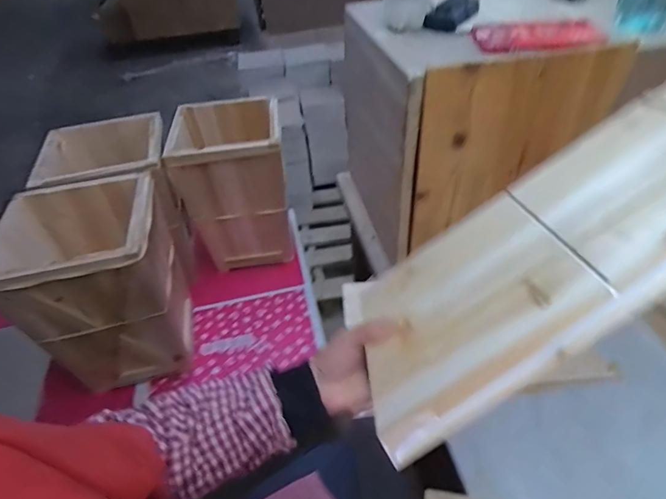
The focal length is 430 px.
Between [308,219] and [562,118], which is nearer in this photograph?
[562,118]

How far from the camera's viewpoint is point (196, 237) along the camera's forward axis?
41.88 inches

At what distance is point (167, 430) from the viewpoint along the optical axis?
0.401m

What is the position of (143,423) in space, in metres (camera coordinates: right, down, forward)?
(-0.171, 0.157, 0.398)

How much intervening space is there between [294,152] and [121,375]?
966 mm

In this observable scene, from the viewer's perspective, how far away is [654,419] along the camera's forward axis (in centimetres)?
53.8

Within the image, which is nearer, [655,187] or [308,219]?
[655,187]

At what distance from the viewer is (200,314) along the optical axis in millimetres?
1082

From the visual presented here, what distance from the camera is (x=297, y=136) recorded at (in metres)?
1.562

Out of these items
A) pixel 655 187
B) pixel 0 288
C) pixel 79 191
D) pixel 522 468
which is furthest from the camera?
pixel 79 191

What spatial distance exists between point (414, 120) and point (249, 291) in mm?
737

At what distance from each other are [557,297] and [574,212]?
0.093m

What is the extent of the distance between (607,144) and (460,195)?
0.256m

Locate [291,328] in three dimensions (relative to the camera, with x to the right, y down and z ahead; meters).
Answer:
(-0.096, 0.188, 1.025)

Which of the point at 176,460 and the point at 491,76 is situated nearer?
the point at 176,460

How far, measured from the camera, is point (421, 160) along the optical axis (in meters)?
0.593

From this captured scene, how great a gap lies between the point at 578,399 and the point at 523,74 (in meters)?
0.424

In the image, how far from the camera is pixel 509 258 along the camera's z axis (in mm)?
363

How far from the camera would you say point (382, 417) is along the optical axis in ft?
1.117

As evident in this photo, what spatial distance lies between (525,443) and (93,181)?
34.24 inches

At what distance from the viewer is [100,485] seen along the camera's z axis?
9.51 inches

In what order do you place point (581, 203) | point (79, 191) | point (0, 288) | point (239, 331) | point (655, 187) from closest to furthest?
point (655, 187) < point (581, 203) < point (0, 288) < point (79, 191) < point (239, 331)

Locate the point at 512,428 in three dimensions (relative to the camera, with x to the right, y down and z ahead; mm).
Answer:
(226, 224, 529)
